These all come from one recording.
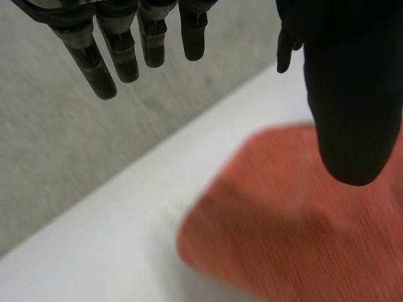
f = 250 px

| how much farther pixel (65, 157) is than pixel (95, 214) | 4.1 inches. |
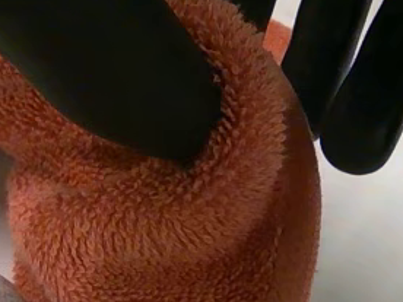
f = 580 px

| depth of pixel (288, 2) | 20.2 inches. |
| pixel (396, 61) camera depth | 4.7 inches. |
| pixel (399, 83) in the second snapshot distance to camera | 4.7 inches. |
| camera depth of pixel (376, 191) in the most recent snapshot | 9.7 inches. |
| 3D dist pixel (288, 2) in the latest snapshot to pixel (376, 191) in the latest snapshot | 12.1 inches. |
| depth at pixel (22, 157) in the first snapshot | 21.5 inches. |
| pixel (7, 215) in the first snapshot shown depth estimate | 21.7 inches. |
